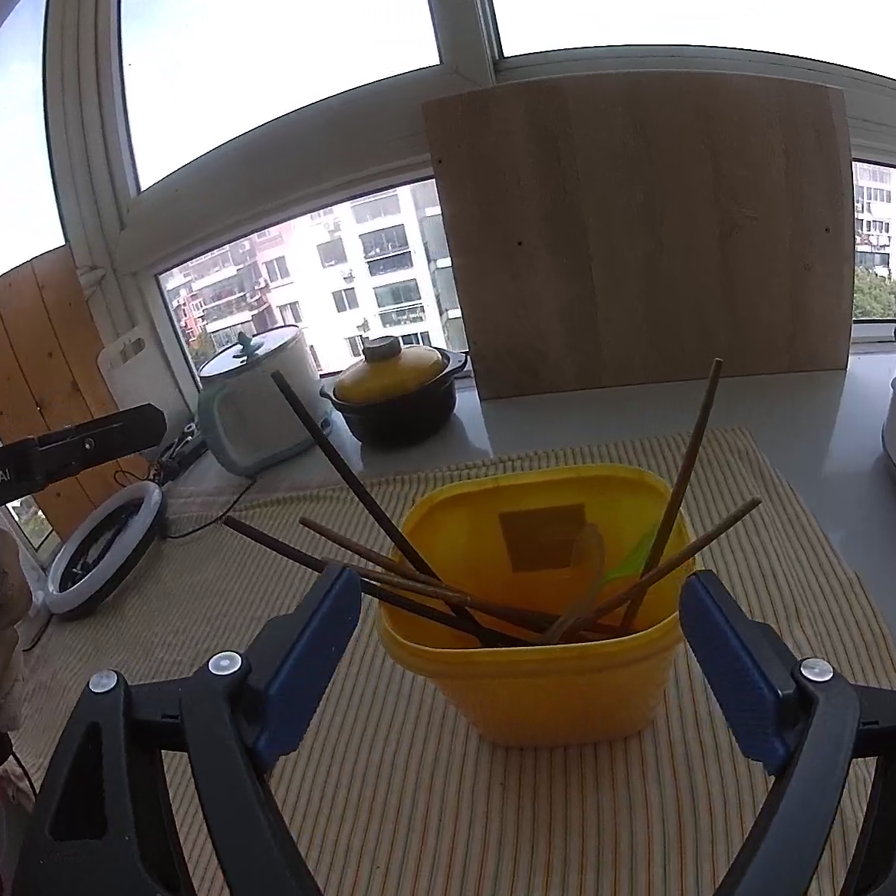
(1) Which would be less likely to stick out past the edges of a small coaster if placed on it, the pale wooden board seen at <637, 226> or the yellow lid seen at <390, 372>?
Solution: the yellow lid
(2) In a smallest-to-largest lineup, would putting the pale wooden board seen at <637, 226> before the yellow lid seen at <390, 372> be a mistake?
Solution: yes
